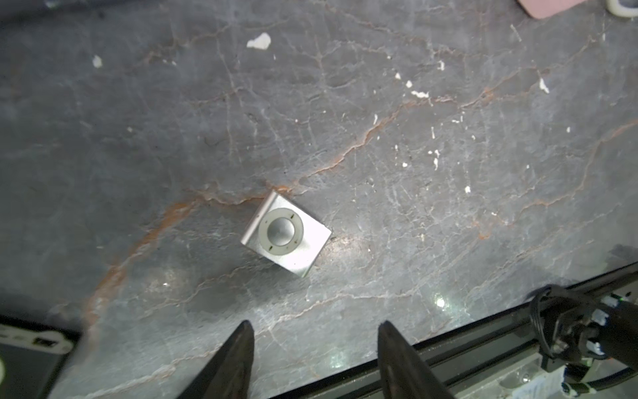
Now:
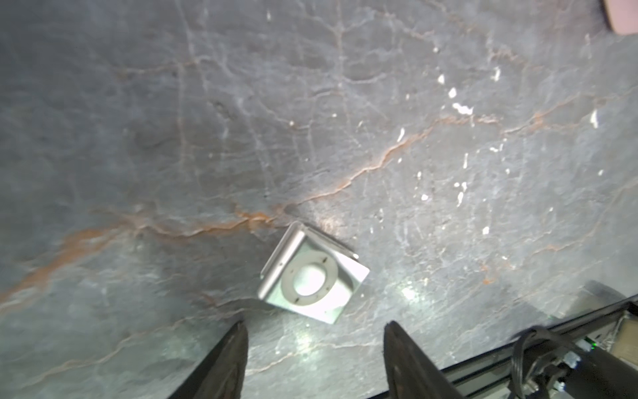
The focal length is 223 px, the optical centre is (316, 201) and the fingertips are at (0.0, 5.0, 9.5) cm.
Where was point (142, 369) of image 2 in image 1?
[212, 309]
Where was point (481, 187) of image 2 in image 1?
[453, 152]
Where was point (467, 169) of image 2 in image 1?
[436, 139]
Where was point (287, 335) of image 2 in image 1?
[313, 285]
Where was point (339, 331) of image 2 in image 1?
[355, 283]
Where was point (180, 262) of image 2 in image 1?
[233, 223]
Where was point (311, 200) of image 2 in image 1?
[317, 173]
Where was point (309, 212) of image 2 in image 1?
[317, 182]
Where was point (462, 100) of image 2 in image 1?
[418, 88]
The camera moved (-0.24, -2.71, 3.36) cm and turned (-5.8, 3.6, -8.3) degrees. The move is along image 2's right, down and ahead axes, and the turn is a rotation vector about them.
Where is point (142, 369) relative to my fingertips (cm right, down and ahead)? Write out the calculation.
Match in image 1: (212, 309)
Lens distortion: small
Without the rotation = (212, 309) rotated by (5.8, -3.6, 8.3) degrees = (186, 269)
Parallax in y = 269 - 369 = -100 px
Pixels from centre = 269 - 201 = 68 px
Depth = (focal length · move down - pixels from centre · move ahead) / parallax = (223 · (-2.71) - 68 · 3.36) / (-100) = (-604.33 - 228.48) / (-100) = -832.81 / (-100) = 8.3 cm
Right of the camera ≈ -6.5 cm
Down from the camera ≈ 5.9 cm
From the fingertips = (right, down, depth) - fingertips = (-6.5, 5.9, 8.3) - (0.0, 5.0, 9.5) = (-6.5, 0.9, -1.2) cm
Is that point where the fingertips would close? no
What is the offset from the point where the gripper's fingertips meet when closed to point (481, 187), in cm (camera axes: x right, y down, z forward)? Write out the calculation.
Match in image 1: (453, 152)
Lens distortion: small, but non-square pixels can throw off triangulation
Depth ≈ 12.6 cm
Right of the camera = (x - centre x) · depth / focal length = (481 - 316) · 12.6 / 223 = 9.3 cm
Down from the camera = (y - centre y) · depth / focal length = (187 - 201) · 12.6 / 223 = -0.8 cm
From the fingertips = (right, down, depth) - fingertips = (9.3, -0.8, 12.6) - (0.0, 5.0, 9.5) = (9.3, -5.8, 3.1) cm
Is that point where the fingertips would close? no
